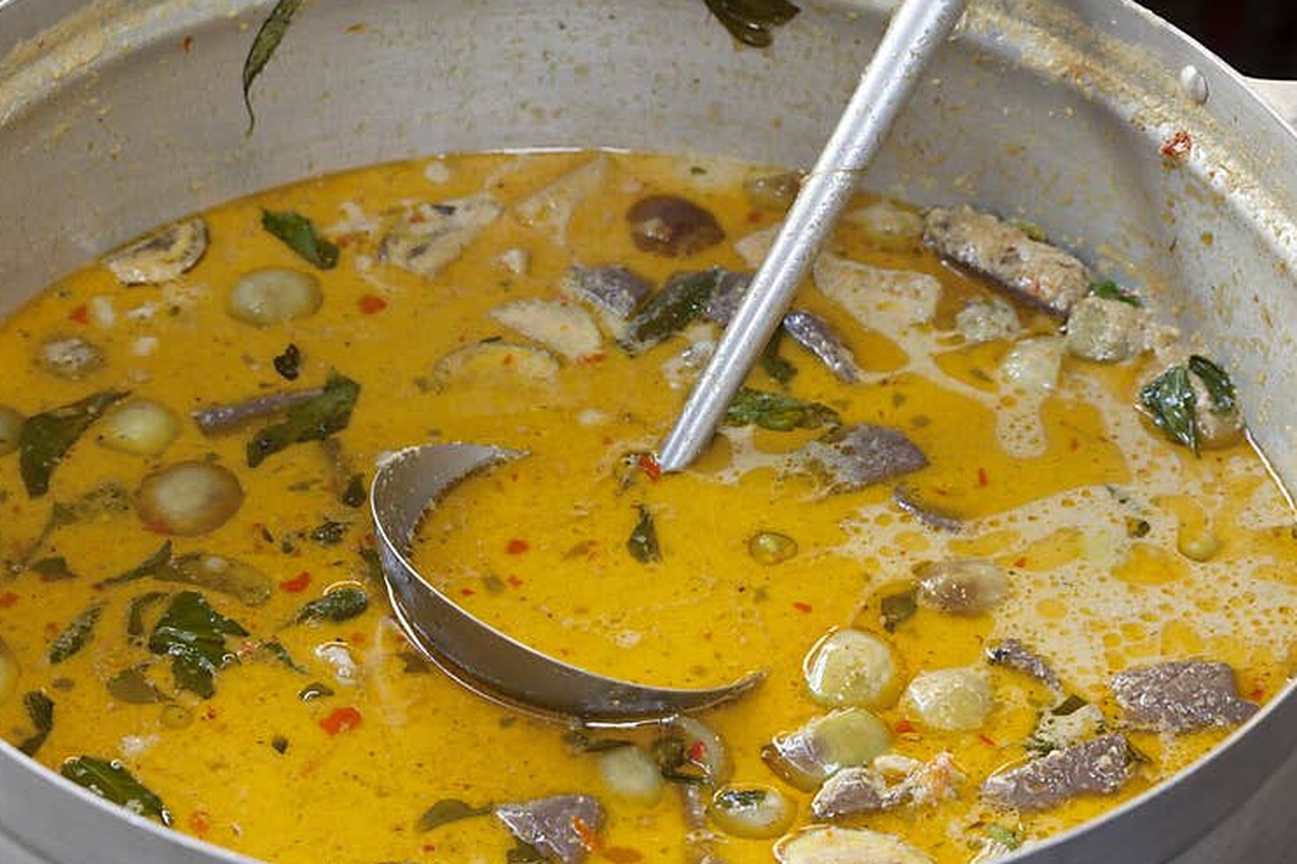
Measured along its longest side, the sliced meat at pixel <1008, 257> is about 51 millimetres.
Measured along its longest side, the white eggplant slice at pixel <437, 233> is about 38 millimetres.
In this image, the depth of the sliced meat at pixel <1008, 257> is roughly 997 millimetres.
